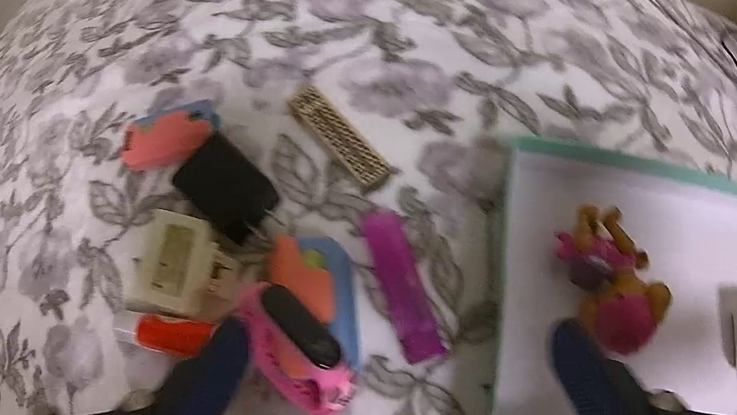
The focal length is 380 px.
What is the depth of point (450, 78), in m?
0.258
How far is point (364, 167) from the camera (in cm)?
21.1
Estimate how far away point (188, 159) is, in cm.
19.3
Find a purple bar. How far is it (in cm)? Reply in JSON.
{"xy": [394, 266], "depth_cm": 19.5}
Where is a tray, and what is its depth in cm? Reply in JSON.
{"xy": [709, 232], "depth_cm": 21.1}
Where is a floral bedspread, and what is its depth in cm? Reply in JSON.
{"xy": [449, 41], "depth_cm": 27.1}
